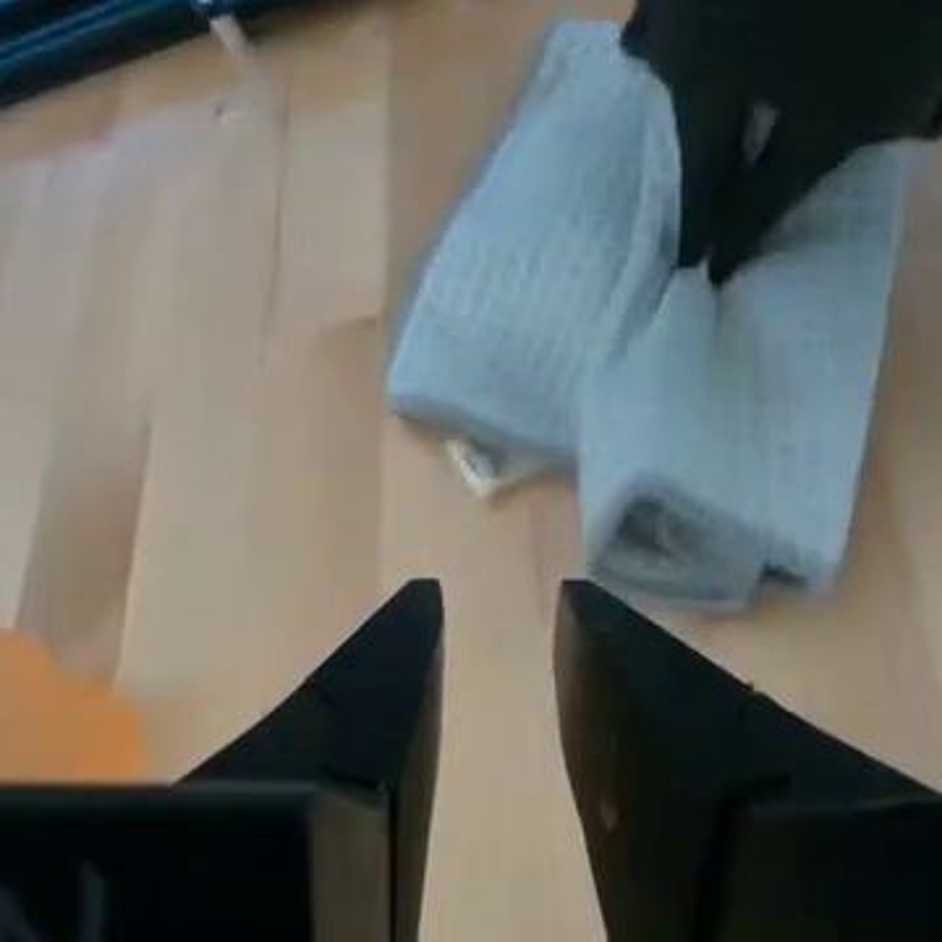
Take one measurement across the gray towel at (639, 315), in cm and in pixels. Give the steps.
Physical size: about 14.6 cm
Opposite edges: (441, 235), (868, 408)
Apparent size = sqrt((868 - 441)^2 + (408 - 235)^2) = 461 px
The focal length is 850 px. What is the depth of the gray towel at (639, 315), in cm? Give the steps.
Distance = focal length * physical size / apparent size = 850 * 14.6 / 461 = 26.9 cm
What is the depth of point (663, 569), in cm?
22.9
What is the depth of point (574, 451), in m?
0.25
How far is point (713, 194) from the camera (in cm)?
23.1
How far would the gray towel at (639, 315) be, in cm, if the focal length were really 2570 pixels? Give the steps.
Distance = focal length * physical size / apparent size = 2570 * 14.6 / 461 = 81.4 cm
